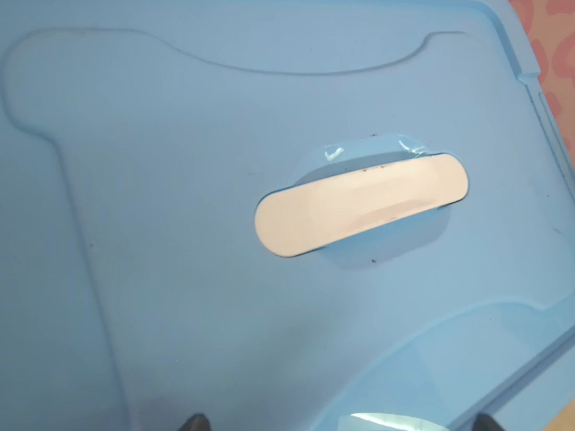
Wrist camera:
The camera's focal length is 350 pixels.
Q: What's the camera depth reading for pixel <561, 190>?
(A) 0.69 m (B) 0.37 m (C) 0.20 m (D) 1.28 m
A: (C)
Q: Roughly how far is pixel <471, 144> from the blue lid at pixel <175, 139> in the actual scene?
(A) 0.15 m (B) 0.26 m
A: (A)
Q: Camera distance of the blue lid at pixel <175, 139>?
(A) 0.04 m (B) 0.13 m (C) 0.02 m (D) 0.07 m
A: (B)
Q: In this picture, how far from the camera is pixel <180, 327>?
(A) 0.04 m (B) 0.11 m (C) 0.02 m (D) 0.07 m
A: (B)
